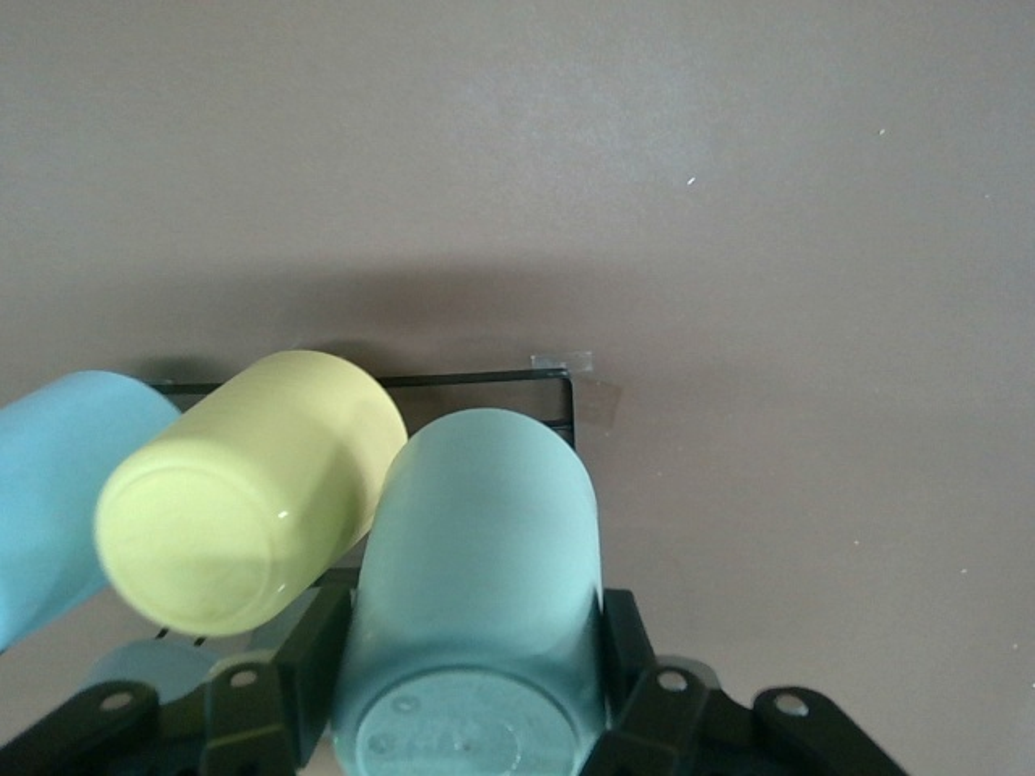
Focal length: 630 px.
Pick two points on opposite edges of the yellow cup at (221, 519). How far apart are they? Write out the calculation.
Actual size: about 10.2 cm
Edge pixels: (123, 596), (386, 393)
Size in pixels = sqrt((386 - 123)^2 + (596 - 393)^2) = 332 px
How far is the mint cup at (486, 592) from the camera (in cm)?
14.9
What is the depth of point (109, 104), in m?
0.279
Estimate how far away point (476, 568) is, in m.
0.135
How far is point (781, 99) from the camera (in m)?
0.281
